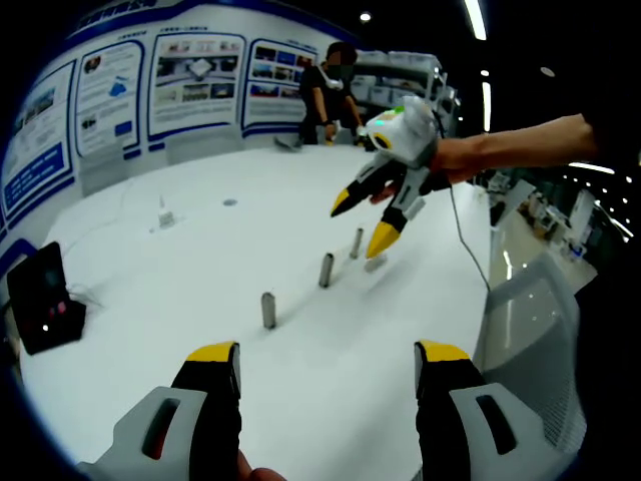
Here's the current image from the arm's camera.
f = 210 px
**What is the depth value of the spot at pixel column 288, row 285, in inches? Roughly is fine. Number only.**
12

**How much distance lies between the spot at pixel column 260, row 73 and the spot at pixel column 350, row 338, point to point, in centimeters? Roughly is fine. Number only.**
250

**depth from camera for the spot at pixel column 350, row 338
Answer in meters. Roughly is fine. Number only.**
0.25

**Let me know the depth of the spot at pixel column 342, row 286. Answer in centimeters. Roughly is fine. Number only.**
32

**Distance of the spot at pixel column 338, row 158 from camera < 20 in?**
No

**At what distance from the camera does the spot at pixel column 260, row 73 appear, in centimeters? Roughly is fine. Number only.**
164

